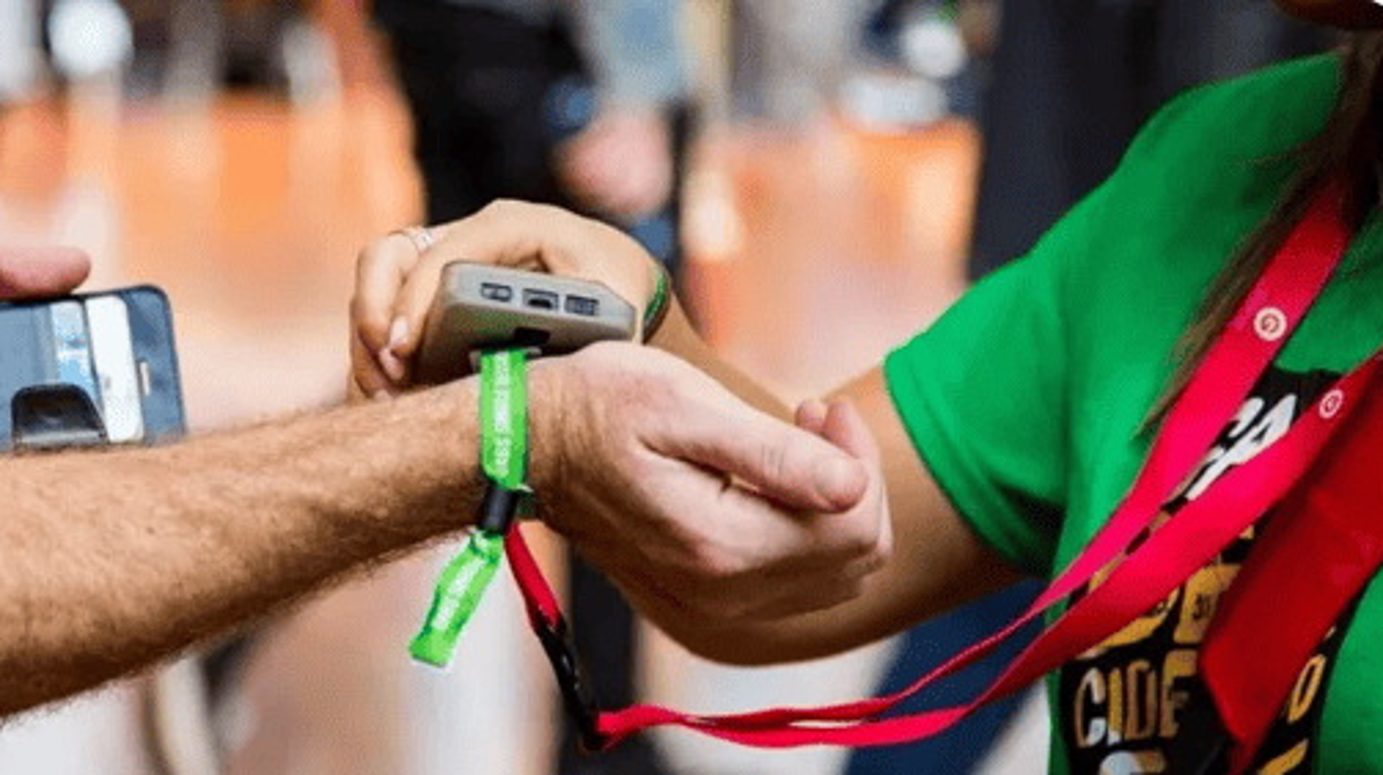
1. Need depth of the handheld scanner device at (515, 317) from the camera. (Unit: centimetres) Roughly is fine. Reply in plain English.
Seen from the camera, the handheld scanner device at (515, 317) lies at a depth of 147 cm.
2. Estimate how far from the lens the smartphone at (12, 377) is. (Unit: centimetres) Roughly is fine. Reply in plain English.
Relative to the camera, the smartphone at (12, 377) sits at a depth of 156 cm.
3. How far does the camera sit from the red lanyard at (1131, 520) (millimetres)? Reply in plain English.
The distance between the lens and the red lanyard at (1131, 520) is 1459 mm.
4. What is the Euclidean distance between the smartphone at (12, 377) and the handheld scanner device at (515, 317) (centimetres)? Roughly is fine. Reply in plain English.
The vector from the smartphone at (12, 377) to the handheld scanner device at (515, 317) has a length of 24 cm.
